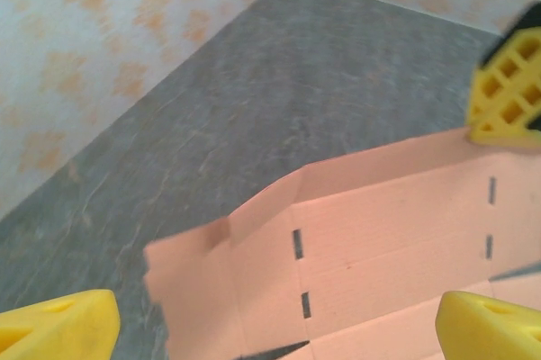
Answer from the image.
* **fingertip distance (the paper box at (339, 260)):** 5.5 inches
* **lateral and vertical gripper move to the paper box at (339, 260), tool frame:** 1.6 inches to the right, then 2.9 inches down
